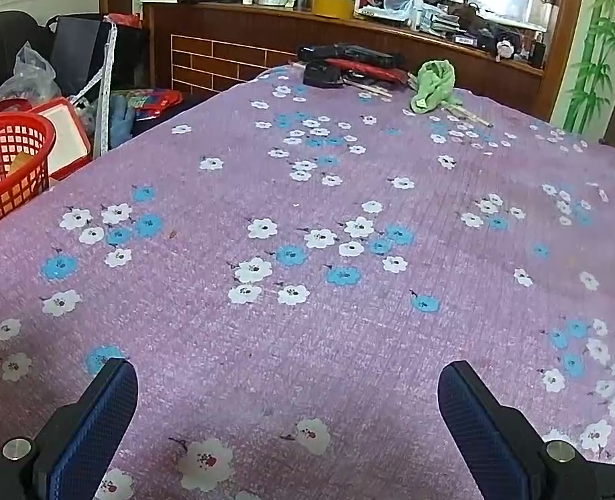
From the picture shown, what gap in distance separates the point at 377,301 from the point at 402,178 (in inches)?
7.57

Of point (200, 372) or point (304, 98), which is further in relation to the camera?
point (304, 98)

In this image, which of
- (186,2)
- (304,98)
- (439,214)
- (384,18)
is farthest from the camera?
(186,2)

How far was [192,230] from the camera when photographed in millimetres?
305

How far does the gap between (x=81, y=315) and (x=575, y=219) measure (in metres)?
0.498

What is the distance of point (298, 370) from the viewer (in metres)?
0.220

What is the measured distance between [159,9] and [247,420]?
4.422ft

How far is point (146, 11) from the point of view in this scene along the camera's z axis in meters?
1.143

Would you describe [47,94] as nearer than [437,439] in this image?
No

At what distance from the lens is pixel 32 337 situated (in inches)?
7.95

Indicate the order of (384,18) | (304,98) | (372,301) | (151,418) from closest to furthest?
(151,418) < (372,301) < (304,98) < (384,18)

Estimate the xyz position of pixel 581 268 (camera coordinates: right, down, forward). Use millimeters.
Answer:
(265, 18, 333)

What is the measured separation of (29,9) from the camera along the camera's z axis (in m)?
1.102

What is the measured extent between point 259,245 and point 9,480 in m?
0.253

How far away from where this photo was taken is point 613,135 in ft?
2.794

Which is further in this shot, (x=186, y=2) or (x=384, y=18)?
(x=186, y=2)

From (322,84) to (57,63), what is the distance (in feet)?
3.012

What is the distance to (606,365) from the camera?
0.238 metres

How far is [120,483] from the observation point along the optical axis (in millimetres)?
149

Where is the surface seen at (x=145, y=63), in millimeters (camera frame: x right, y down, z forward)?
(-559, -655, 1256)

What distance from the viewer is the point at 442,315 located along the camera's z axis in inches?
10.47

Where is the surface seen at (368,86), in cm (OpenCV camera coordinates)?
(10.9, -28.5, 67.4)

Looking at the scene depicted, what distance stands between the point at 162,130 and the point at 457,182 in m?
0.337
